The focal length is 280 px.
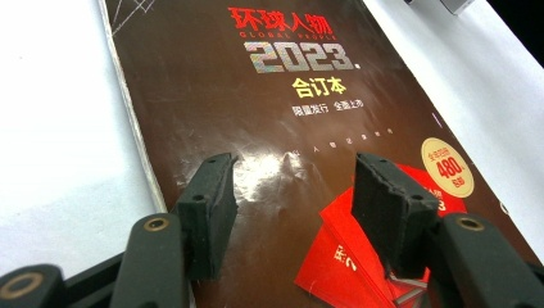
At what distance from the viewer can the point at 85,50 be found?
4.76 inches

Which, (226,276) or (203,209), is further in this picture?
(226,276)

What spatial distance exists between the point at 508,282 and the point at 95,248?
0.108 meters

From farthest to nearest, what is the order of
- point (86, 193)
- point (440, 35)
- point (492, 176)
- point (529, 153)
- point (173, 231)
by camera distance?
point (440, 35) > point (529, 153) > point (492, 176) > point (86, 193) > point (173, 231)

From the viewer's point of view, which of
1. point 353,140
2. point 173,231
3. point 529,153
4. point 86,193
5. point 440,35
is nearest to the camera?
point 173,231

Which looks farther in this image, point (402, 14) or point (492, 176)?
point (402, 14)

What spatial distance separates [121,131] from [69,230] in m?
0.041

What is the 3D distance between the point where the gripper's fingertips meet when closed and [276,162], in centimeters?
2.0

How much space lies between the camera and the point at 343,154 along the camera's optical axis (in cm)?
15.1

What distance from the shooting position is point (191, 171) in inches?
4.37

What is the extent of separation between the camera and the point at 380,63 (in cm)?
20.9

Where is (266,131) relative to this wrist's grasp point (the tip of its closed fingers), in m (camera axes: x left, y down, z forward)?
(0.013, -0.017, 0.024)

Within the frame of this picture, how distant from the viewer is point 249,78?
0.147m

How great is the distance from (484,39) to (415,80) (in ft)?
0.748

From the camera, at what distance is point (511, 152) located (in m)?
0.245

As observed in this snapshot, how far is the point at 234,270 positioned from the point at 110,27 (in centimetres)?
11.6

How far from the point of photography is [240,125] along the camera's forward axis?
0.132m

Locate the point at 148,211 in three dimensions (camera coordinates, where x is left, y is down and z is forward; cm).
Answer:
(4.5, 2.1, 10.3)

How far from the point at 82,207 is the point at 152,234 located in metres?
0.052

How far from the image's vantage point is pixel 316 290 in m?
0.111

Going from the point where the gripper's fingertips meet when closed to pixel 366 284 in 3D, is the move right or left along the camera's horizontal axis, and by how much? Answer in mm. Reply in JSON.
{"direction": "right", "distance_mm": 32}

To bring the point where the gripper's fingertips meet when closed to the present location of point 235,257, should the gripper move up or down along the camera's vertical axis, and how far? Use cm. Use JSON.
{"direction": "down", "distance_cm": 3.2}

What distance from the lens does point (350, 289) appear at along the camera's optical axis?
118mm

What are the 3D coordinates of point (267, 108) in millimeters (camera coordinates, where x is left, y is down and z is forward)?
(2, -23, 143)

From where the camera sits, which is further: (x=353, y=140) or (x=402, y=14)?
(x=402, y=14)

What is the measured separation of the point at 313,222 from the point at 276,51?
3.99 inches

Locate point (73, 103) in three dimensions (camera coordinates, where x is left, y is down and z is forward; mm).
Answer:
(78, -20, 109)
